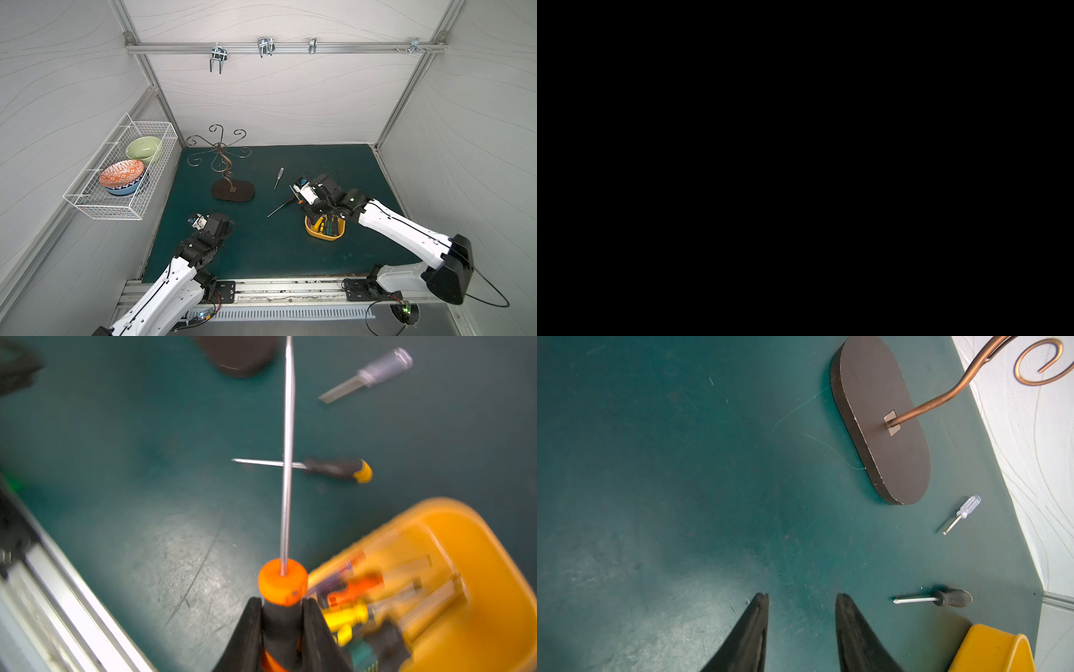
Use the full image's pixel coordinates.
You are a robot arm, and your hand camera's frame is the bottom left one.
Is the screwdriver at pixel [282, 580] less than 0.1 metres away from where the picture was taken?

Yes.

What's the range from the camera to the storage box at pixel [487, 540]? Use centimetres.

20.2 centimetres, roughly.

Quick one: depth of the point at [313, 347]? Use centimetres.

Looks like 32.3 centimetres.

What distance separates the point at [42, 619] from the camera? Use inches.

About 10.8 inches.

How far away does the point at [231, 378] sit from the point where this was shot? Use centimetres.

Roughly 31.9 centimetres.

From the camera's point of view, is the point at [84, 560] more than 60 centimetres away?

No.

